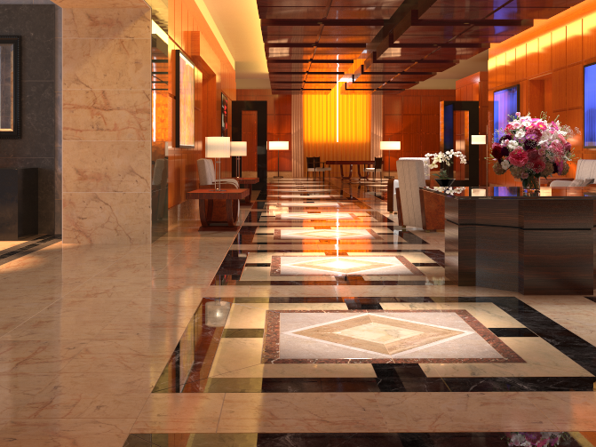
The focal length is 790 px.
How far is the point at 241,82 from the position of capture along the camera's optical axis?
109 ft

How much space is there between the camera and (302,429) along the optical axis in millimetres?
3105

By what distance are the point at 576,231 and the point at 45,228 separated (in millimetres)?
6856

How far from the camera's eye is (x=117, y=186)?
9127 mm

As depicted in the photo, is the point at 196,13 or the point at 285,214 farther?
the point at 196,13

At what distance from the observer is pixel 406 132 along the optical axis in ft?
110

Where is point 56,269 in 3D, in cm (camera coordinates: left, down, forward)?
(219, 41, 717)

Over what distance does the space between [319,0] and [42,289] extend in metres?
6.74

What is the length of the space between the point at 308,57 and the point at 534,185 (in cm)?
1231

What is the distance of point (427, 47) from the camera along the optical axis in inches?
649

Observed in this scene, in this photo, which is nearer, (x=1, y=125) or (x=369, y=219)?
(x=1, y=125)

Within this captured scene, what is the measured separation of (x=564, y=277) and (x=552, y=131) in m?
1.26

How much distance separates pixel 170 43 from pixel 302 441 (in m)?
8.80

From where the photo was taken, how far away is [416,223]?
10640mm

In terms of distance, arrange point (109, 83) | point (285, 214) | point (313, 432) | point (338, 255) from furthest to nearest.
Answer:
1. point (285, 214)
2. point (109, 83)
3. point (338, 255)
4. point (313, 432)

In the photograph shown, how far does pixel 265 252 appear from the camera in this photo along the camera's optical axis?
8.39 meters

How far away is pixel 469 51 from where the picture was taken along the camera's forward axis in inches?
676

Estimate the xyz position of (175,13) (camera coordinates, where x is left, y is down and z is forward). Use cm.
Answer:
(180, -308, 1134)

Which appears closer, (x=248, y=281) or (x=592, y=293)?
(x=592, y=293)

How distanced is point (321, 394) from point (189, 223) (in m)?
8.44

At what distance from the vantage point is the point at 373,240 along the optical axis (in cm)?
956

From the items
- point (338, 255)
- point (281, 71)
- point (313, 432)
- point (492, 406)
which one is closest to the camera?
point (313, 432)

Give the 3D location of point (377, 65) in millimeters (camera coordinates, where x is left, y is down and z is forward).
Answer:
(-2041, -4031, 19836)
